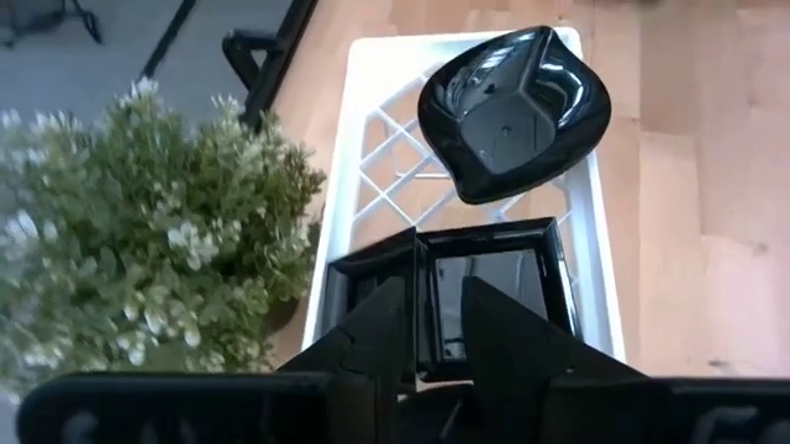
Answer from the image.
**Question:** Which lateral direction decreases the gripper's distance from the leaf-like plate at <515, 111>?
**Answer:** right

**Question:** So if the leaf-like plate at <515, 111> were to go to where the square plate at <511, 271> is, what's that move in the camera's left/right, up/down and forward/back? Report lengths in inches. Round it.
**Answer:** left 0 inches; down 3 inches; back 1 inch

